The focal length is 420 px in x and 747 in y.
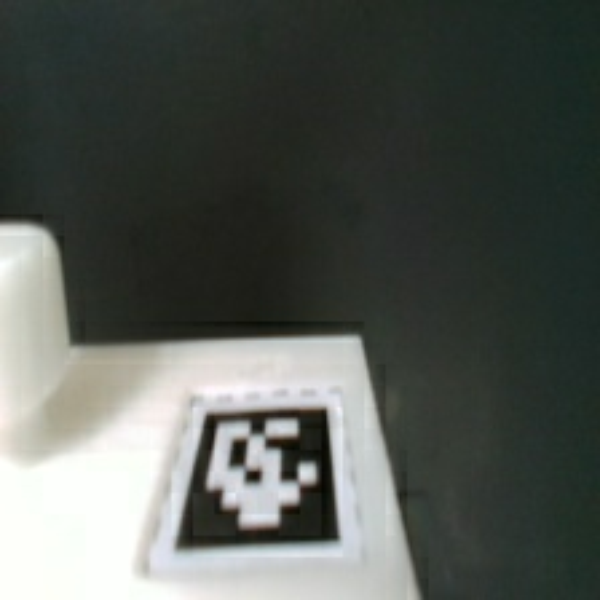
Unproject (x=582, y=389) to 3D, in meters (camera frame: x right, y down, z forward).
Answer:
(0.092, 0.018, 0.140)

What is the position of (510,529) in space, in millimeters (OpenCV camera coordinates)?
(73, 46, 150)

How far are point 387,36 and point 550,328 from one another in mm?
75

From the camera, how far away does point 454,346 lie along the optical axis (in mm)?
137

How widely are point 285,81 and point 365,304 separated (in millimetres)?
46

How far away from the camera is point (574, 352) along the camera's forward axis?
5.41 inches

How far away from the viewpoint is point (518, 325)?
0.445 feet

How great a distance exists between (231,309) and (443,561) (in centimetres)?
9.1

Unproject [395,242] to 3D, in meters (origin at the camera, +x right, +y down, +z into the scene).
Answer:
(0.028, -0.009, 0.130)

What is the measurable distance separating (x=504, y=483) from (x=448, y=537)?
2.2 centimetres

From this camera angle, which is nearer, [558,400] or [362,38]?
[362,38]

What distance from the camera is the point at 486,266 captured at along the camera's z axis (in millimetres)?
132

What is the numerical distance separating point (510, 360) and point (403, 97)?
60 millimetres

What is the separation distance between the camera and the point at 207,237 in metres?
0.130

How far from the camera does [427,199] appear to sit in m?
0.128

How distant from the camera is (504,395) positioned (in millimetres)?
140

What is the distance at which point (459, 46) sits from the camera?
120mm

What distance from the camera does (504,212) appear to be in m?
0.129

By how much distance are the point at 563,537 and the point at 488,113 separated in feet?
0.300
